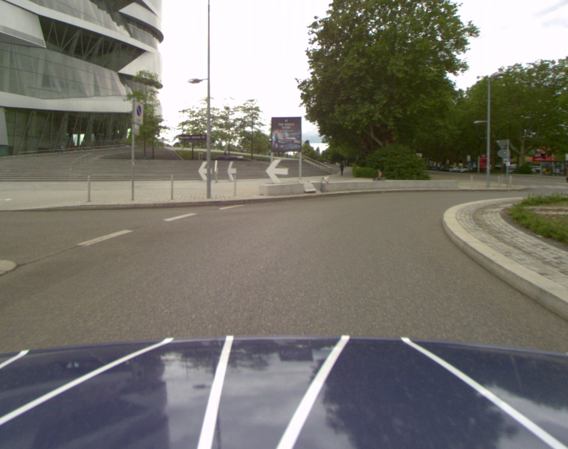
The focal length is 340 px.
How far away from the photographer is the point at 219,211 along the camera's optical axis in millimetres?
12189

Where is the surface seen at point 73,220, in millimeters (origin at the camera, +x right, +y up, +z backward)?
(-6170, 73, -9317)

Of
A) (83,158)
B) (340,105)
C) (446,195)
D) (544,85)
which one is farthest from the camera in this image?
(544,85)

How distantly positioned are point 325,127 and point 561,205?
32101 millimetres

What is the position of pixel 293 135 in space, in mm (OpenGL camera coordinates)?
(911, 9205, -34795)

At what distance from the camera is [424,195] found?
22.6 m

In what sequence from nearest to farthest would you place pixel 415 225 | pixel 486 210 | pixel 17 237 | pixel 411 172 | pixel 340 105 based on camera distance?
pixel 17 237 → pixel 415 225 → pixel 486 210 → pixel 411 172 → pixel 340 105

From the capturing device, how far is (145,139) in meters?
47.2

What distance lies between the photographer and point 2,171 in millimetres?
29183

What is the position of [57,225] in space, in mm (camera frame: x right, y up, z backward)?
(-6216, -92, -8707)

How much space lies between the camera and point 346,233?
900cm

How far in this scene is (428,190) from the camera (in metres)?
24.9

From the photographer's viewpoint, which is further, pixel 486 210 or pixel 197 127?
pixel 197 127

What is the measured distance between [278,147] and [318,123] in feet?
29.5

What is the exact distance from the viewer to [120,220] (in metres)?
9.48

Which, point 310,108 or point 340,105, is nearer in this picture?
point 340,105

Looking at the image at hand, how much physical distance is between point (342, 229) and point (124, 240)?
18.0 ft

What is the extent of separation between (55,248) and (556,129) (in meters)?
87.3

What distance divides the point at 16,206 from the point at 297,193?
40.2 feet

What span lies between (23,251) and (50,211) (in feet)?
15.0

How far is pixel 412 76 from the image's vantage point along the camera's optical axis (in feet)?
126

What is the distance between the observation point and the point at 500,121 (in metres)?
67.5

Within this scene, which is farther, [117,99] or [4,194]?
[117,99]
